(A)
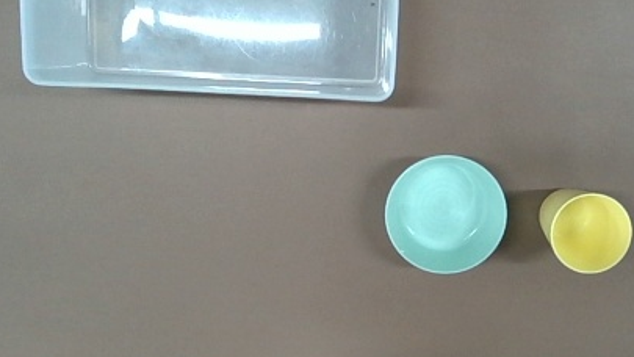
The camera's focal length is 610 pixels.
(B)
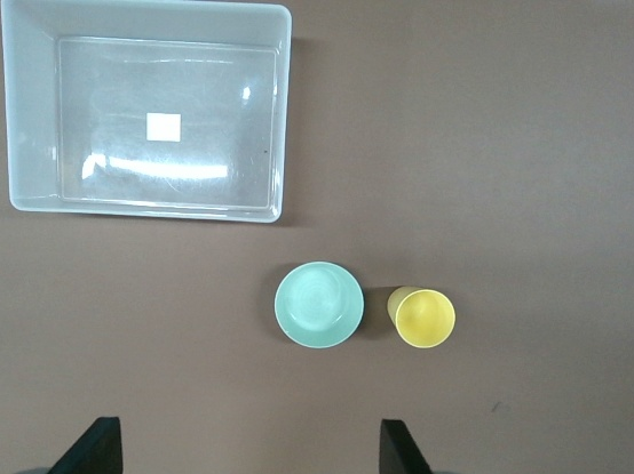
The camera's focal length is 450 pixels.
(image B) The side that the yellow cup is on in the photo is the right.
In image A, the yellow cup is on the right.
